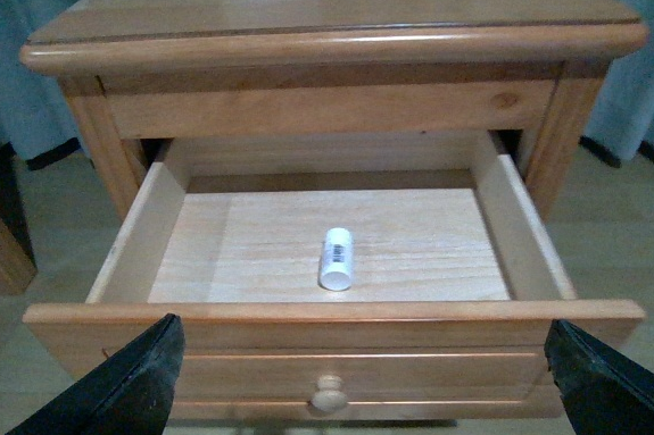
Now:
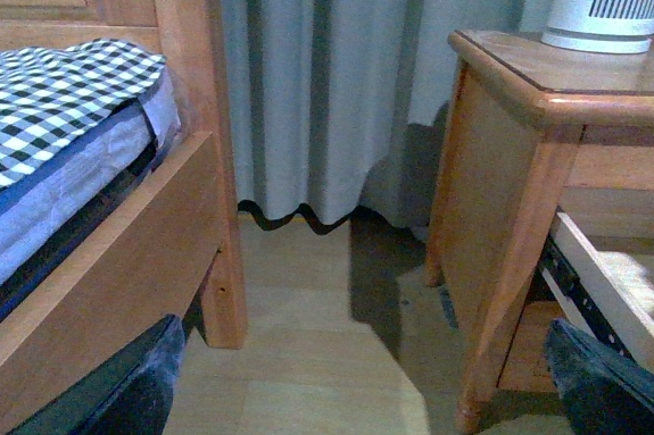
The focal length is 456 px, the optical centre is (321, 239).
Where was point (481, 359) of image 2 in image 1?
hidden
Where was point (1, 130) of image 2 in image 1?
out of view
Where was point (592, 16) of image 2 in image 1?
out of view
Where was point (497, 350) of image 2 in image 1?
hidden
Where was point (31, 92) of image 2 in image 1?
out of view
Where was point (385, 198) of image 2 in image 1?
hidden
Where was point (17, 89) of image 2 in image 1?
out of view
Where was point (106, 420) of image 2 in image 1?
on the gripper
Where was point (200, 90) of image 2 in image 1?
hidden
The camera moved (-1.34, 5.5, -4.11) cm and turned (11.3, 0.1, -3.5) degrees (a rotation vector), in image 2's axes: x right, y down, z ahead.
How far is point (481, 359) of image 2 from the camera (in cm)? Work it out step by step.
Same point in image 1: hidden, so can't triangulate
Depth by eye ≈ 54.9 cm
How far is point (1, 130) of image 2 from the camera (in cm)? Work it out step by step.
Same point in image 1: out of view, so can't triangulate
Depth by eye ≈ 28.9 cm
